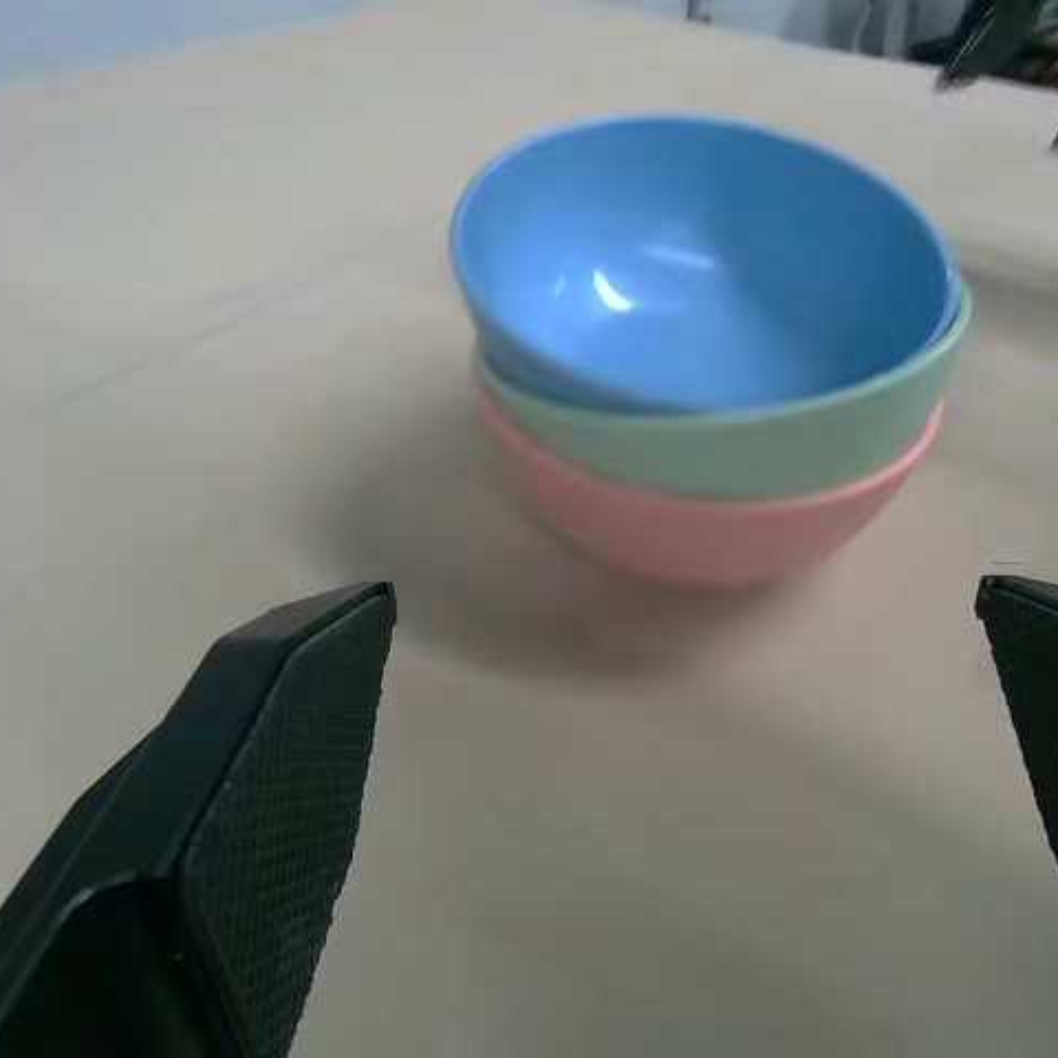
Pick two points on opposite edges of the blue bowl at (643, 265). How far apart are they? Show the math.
Physical size ≈ 12.9 cm
Edges: (455, 265), (951, 265)
Size in pixels = 951 - 455 = 496 px
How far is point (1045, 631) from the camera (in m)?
0.088
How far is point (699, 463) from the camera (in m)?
0.196
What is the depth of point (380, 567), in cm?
25.0
